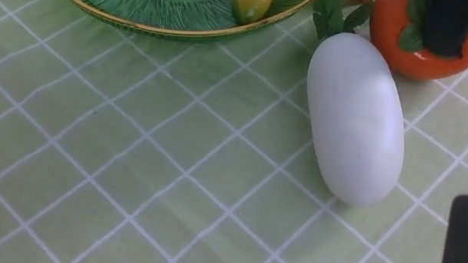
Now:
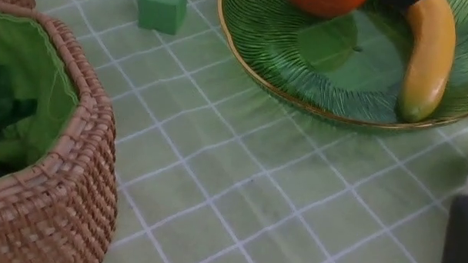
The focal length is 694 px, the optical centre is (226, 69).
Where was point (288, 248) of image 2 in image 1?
[141, 171]
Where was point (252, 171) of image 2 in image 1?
[94, 103]
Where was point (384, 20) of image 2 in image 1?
out of view
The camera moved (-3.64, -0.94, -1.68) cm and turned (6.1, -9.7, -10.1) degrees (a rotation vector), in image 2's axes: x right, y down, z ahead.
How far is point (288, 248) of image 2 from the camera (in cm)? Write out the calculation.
Same point in image 1: (141, 171)
Lens distortion: small
With the camera's turn undone = (141, 171) rotated by (-6.1, 9.7, 10.1) degrees = (235, 240)
Parallax in x = 235 − 288 = -53 px
Pixels from centre = 235 − 226 = 9 px
Depth = (focal length × move right − pixels from centre × move ahead) ÷ parallax = (694 × (-3.64) − 9 × (-1.68)) ÷ (-53) = (-2526.16 − (-15.12)) ÷ (-53) = -2511.04 ÷ (-53) = 47.4 cm
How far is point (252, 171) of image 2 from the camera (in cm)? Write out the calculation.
Same point in image 1: (94, 103)
Lens distortion: small
With the camera's turn undone = (94, 103) rotated by (-6.1, 9.7, 10.1) degrees = (202, 163)
Parallax in x = 202 − 252 = -50 px
Pixels from centre = 202 − 226 = -24 px
Depth = (focal length × move right − pixels from centre × move ahead) ÷ parallax = (694 × (-3.64) − (-24) × (-1.68)) ÷ (-50) = (-2526.16 − 40.32) ÷ (-50) = -2566.48 ÷ (-50) = 51.3 cm
